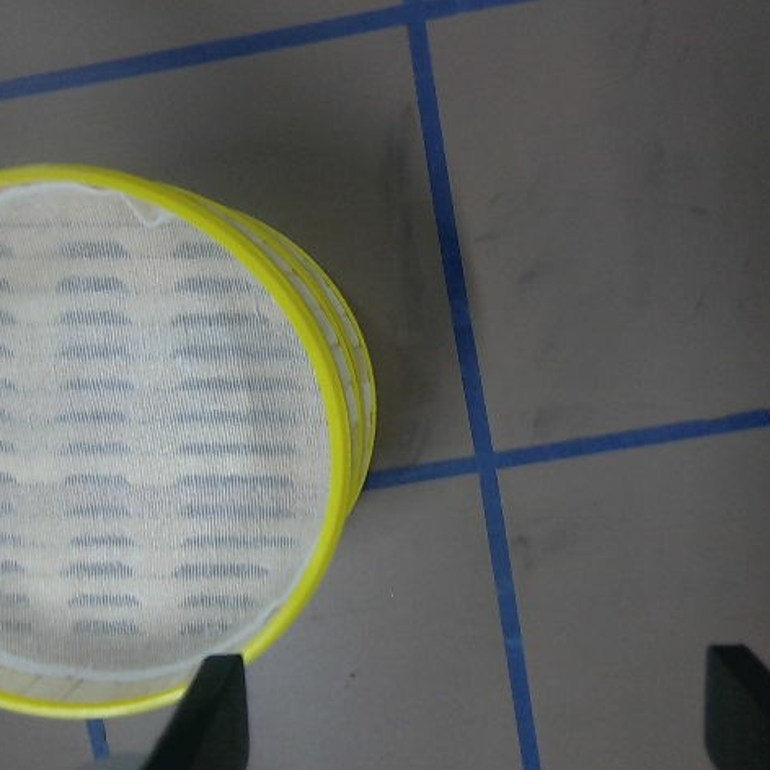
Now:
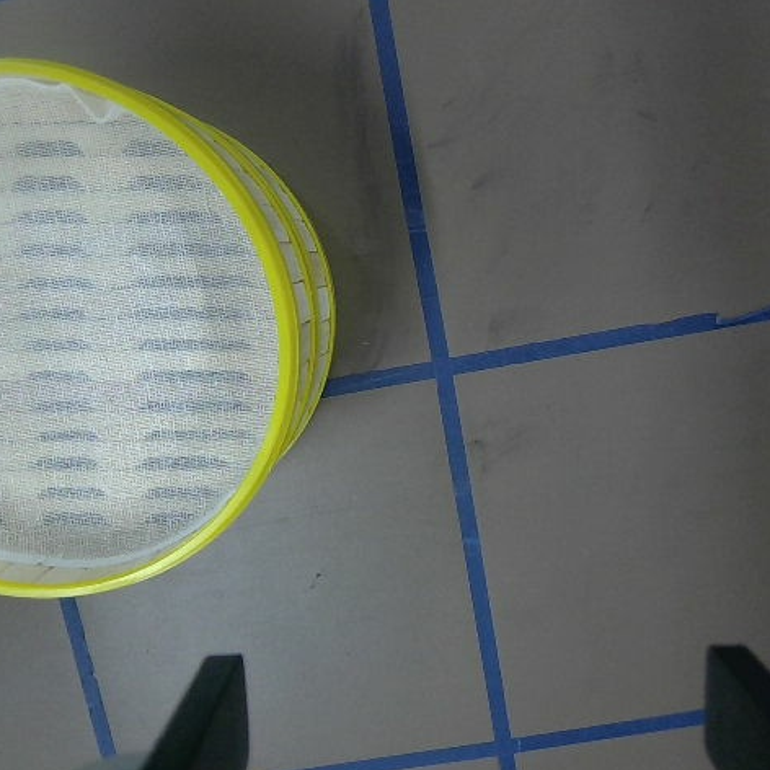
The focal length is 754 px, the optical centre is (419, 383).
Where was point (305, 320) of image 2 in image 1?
[355, 422]
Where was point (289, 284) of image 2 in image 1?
[341, 388]
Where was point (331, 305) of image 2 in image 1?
[373, 399]
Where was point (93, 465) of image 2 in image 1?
[128, 572]
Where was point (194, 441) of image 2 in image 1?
[235, 548]
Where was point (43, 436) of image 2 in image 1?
[77, 541]
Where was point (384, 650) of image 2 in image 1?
[419, 756]
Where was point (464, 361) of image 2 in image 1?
[508, 455]
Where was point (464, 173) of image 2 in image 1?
[510, 265]
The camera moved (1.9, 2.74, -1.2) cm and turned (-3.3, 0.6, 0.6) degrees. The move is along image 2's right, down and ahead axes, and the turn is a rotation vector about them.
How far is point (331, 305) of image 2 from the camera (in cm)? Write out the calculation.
In image 1: (373, 399)
Lens distortion: small
Without the rotation = (373, 399) rotated by (3.3, -0.6, -0.6) degrees = (365, 356)
Parallax in y = 356 - 305 = 51 px
Pixels from centre = 356 - 383 = -27 px
Depth = (focal length · move down - pixels from centre · move ahead) / parallax = (754 · 2.74 - (-27) · (-1.2)) / 51 = (2065.96 - 32.4) / 51 = 2033.56 / 51 = 39.9 cm
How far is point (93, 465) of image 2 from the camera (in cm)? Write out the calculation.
In image 1: (128, 572)
Lens distortion: small
Without the rotation = (128, 572) rotated by (3.3, -0.6, -0.6) degrees = (124, 530)
Parallax in y = 530 - 465 = 65 px
Pixels from centre = 530 - 383 = 147 px
Depth = (focal length · move down - pixels from centre · move ahead) / parallax = (754 · 2.74 - 147 · (-1.2)) / 65 = (2065.96 - (-176.4)) / 65 = 2242.36 / 65 = 34.5 cm
